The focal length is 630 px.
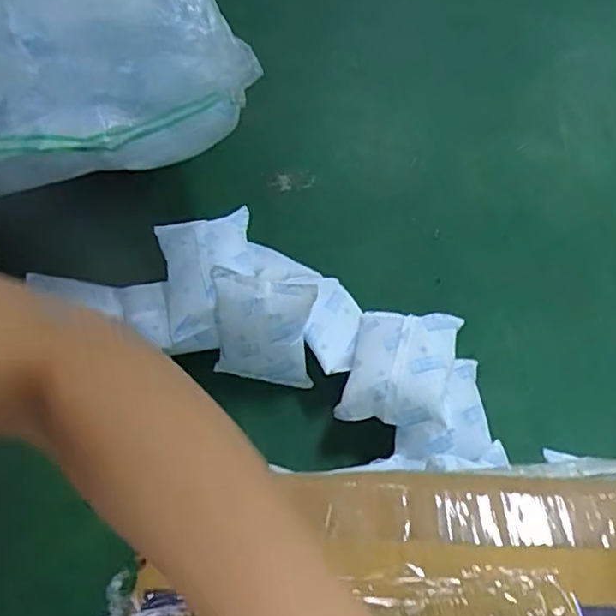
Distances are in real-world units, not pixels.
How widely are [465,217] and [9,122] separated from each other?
1.036 meters

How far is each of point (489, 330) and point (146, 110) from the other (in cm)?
50.5

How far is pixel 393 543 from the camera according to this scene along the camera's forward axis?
0.359 metres

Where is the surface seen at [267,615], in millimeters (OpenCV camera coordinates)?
(-15, 114, 233)

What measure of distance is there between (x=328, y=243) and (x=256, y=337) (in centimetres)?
25.1

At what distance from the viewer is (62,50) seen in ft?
2.023

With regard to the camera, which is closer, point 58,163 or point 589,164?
point 58,163

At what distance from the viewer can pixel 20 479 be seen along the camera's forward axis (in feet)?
2.179

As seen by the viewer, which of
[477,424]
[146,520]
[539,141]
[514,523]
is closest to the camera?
[146,520]

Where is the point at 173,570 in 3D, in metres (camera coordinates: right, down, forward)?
(-0.053, 0.103, 0.248)

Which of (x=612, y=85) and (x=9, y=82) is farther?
(x=612, y=85)

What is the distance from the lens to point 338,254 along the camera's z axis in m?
0.890

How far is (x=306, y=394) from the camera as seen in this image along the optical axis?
749 mm

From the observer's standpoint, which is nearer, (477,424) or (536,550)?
(536,550)

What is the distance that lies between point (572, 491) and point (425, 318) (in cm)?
35.7

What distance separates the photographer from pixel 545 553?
35.5 centimetres

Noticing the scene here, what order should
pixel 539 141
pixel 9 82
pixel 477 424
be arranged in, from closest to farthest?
pixel 9 82 < pixel 477 424 < pixel 539 141

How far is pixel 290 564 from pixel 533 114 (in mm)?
1305

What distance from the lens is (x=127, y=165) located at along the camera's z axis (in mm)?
725

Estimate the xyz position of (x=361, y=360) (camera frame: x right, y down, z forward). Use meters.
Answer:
(0.061, 0.059, 0.704)

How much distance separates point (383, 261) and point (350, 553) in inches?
22.50

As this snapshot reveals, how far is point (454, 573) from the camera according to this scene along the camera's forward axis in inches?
13.68

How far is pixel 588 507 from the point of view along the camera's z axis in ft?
1.257
